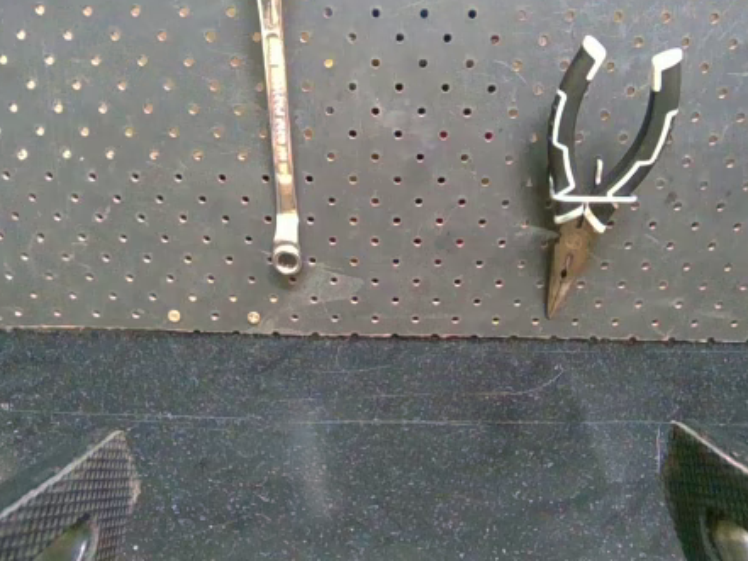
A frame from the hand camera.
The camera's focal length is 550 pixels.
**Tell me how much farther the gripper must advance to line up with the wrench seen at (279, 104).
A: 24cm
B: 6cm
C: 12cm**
A

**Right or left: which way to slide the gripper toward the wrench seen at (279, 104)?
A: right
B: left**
B

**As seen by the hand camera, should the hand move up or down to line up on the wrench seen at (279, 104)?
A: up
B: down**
A

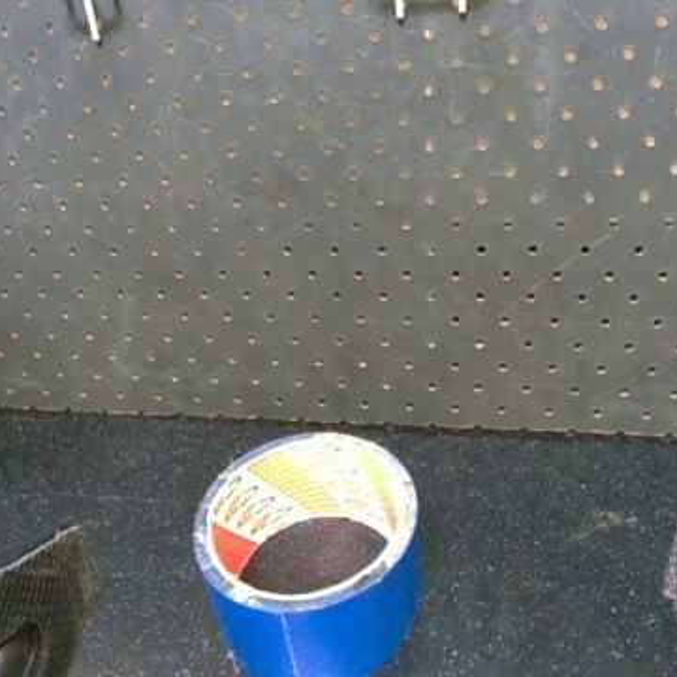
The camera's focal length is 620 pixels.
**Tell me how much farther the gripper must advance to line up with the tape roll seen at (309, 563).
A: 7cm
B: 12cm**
B

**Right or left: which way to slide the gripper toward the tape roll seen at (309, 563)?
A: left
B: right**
A

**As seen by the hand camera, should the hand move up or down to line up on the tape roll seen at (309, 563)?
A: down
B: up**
A

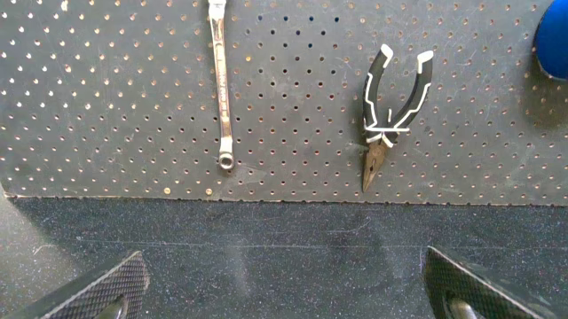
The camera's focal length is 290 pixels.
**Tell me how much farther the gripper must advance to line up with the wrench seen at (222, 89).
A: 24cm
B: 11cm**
A

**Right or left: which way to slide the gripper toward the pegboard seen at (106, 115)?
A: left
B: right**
A

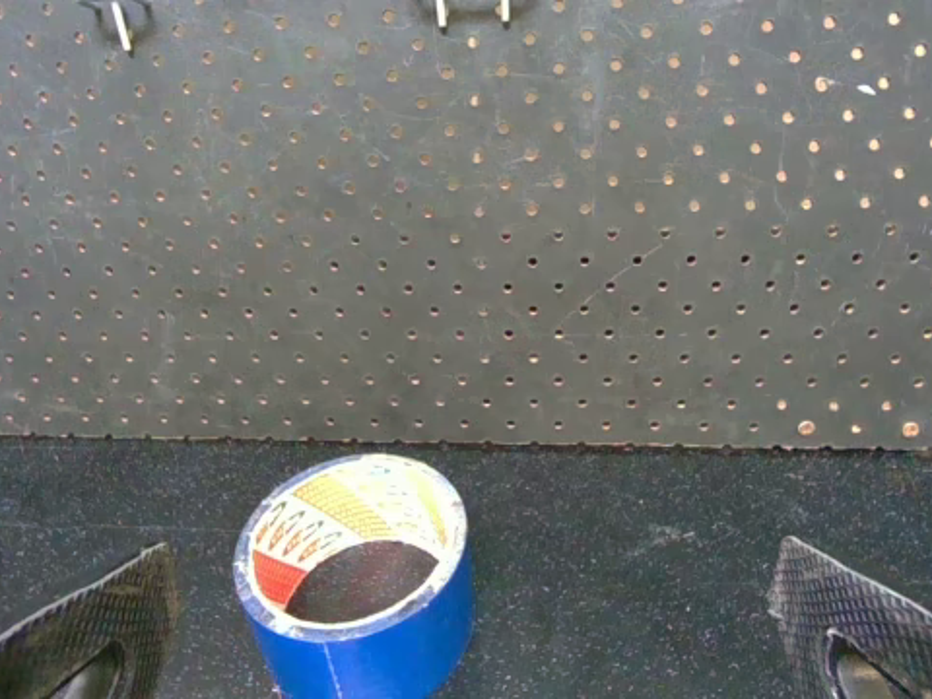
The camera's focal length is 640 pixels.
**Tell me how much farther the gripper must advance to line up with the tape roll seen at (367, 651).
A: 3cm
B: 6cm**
B

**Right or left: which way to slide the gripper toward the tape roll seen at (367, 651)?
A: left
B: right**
A

